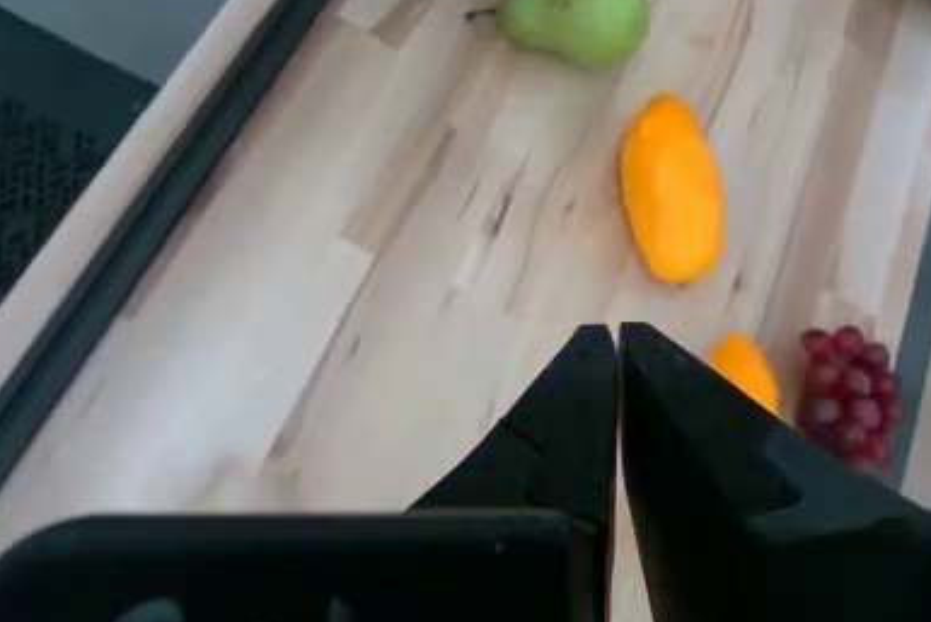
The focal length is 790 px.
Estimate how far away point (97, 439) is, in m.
0.36
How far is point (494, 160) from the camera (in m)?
0.46
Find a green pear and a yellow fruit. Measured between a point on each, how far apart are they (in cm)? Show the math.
Green pear: pixel (574, 13), depth ≈ 45.2 cm
Yellow fruit: pixel (671, 182), depth ≈ 44.7 cm
Offset in the image plane ≈ 11.2 cm
Depth offset = 45.2 - 44.7 = 0.5 cm
Straight-line distance = √(offset in the image plane² + depth offset²) = √(11.2² + 0.5²) = 11.2 cm
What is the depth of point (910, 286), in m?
0.53
